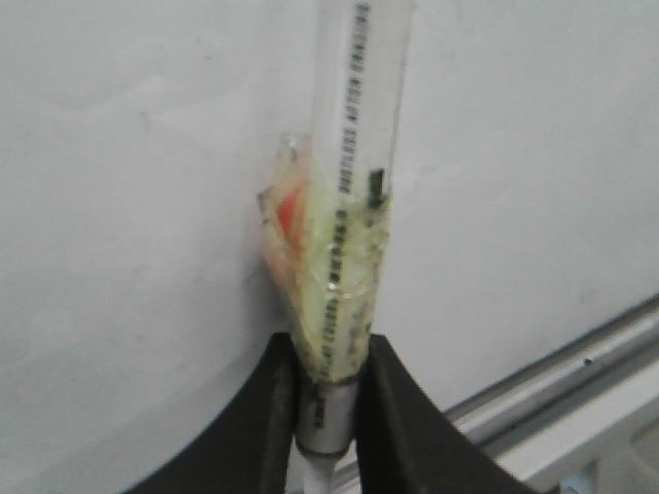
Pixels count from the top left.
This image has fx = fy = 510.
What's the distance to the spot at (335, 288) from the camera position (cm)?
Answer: 9 centimetres
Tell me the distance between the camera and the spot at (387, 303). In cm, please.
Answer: 14 centimetres
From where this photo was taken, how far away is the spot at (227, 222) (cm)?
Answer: 11 centimetres
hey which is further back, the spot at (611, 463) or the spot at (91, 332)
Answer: The spot at (611, 463)
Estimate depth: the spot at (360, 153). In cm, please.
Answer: 8 centimetres
